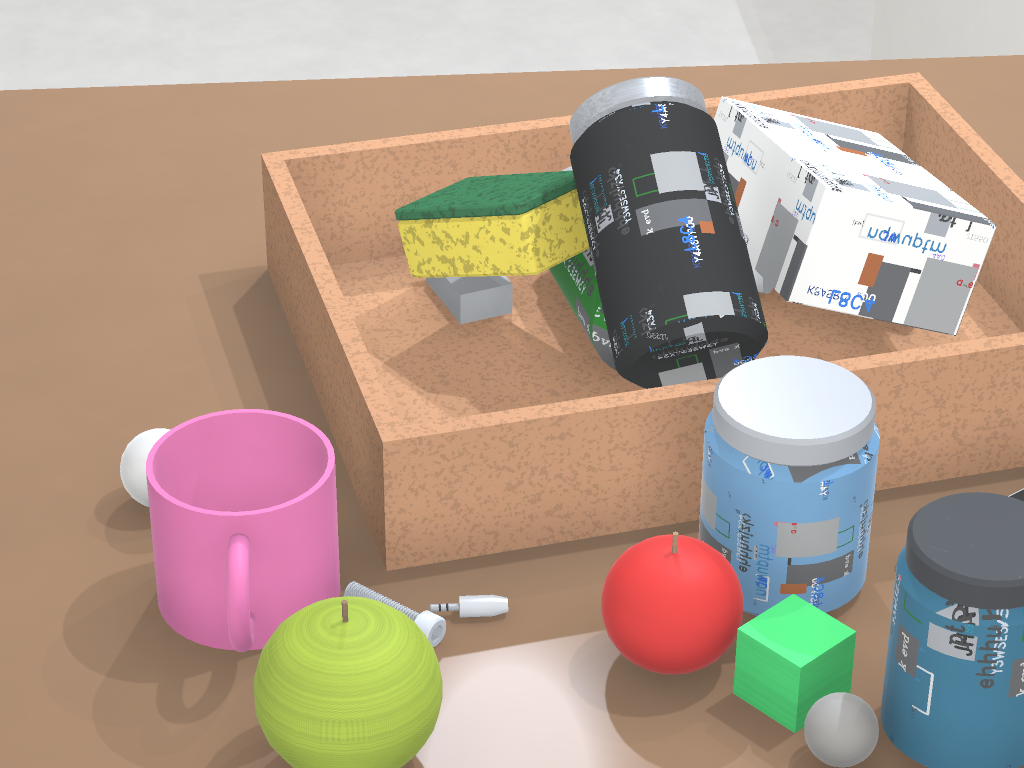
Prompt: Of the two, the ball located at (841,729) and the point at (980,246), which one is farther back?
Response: The point at (980,246), I'd say.

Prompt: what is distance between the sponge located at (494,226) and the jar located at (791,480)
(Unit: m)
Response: Roughly 0.26 m in a straight line.

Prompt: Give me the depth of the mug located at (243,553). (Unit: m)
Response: Close to 1.10 m.

